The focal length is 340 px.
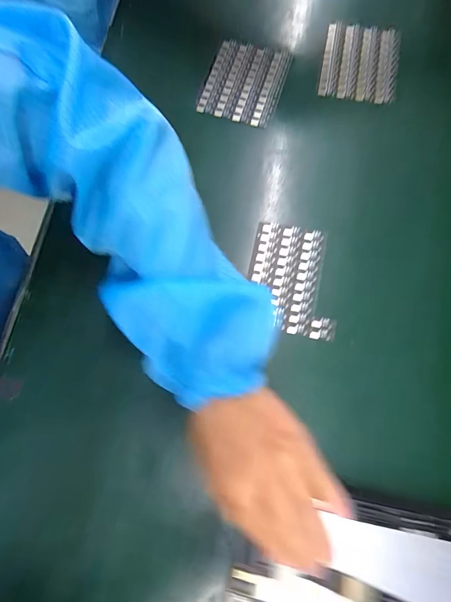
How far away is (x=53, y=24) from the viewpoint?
0.216 m

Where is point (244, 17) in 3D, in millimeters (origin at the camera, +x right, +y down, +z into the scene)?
(25, -364, 440)

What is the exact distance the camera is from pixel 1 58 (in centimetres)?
18.4

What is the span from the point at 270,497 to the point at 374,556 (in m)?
0.098

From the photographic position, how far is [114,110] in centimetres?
23.8

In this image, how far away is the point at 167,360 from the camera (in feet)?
0.775

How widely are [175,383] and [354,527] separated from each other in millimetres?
160

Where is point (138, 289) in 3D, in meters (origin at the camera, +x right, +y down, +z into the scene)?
(-0.061, -0.008, 0.240)

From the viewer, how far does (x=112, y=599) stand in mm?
260

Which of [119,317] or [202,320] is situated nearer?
[202,320]

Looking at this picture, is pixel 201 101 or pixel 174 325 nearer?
pixel 174 325

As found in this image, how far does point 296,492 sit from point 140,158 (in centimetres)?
24.4

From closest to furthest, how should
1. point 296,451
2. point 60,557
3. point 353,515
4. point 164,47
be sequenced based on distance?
point 296,451
point 353,515
point 60,557
point 164,47

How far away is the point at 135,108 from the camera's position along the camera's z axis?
0.249 m

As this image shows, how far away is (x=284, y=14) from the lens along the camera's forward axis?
414 millimetres

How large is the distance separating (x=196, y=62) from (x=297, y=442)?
59.2cm

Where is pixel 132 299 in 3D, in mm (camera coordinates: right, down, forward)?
(-67, -1, 246)

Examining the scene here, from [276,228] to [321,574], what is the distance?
10.61 inches

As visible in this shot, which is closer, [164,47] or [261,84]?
[261,84]

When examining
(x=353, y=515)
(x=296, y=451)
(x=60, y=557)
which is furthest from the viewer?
(x=60, y=557)

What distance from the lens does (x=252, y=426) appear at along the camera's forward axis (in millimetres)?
223

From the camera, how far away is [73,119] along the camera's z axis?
0.216 m
